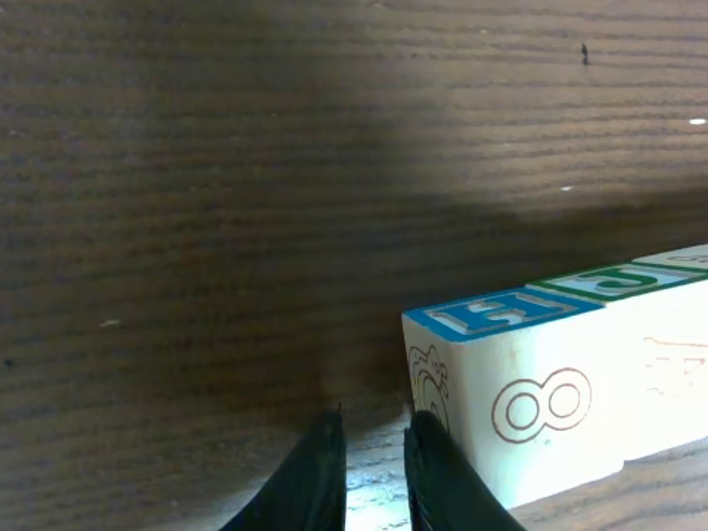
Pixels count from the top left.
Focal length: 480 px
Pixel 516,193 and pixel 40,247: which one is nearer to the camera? pixel 40,247
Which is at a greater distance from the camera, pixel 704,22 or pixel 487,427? pixel 704,22
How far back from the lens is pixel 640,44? about 4.5 inches
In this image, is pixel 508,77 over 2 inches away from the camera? yes
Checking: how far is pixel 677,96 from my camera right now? about 4.7 inches
